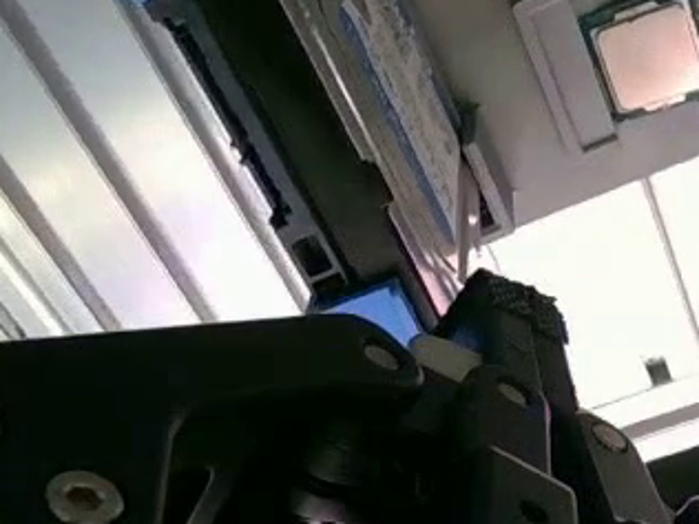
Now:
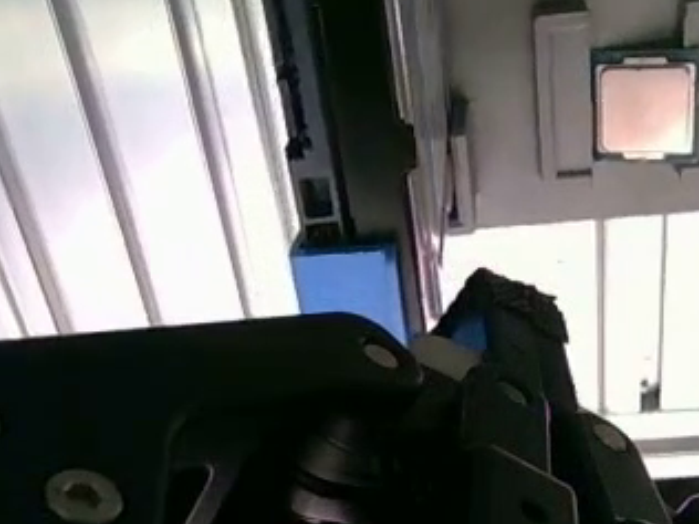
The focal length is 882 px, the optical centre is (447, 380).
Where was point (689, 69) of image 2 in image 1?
[682, 4]
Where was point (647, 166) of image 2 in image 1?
[672, 112]
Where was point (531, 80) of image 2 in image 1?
[531, 67]
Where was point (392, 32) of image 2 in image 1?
[328, 82]
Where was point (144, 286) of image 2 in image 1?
hidden
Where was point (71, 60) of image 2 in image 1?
[115, 187]
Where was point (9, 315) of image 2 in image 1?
hidden
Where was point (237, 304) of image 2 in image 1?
hidden
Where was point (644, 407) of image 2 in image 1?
out of view
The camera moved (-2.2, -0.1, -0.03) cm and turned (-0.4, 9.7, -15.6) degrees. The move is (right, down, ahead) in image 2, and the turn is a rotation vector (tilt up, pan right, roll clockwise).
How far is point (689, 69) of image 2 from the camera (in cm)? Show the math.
Same point in image 1: (682, 4)
Lens distortion: small
Without the rotation = (682, 4) rotated by (0.4, -9.7, 15.6) degrees = (619, 66)
Disparity in x = 619 - 689 = -70 px
Pixels from centre = 619 - 447 = 172 px
Depth = (focal length * move right - pixels from centre * move ahead) / disparity = (882 * (-2.2) - 172 * (-0.03)) / (-70) = (-1940.4 - (-5.16)) / (-70) = -1935.24 / (-70) = 27.6 cm
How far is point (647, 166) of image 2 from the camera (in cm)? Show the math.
Same point in image 1: (672, 112)
Lens distortion: small
Without the rotation = (672, 112) rotated by (0.4, -9.7, 15.6) degrees = (582, 163)
Disparity in x = 582 - 647 = -65 px
Pixels from centre = 582 - 447 = 135 px
Depth = (focal length * move right - pixels from centre * move ahead) / disparity = (882 * (-2.2) - 135 * (-0.03)) / (-65) = (-1940.4 - (-4.05)) / (-65) = -1936.35 / (-65) = 29.8 cm
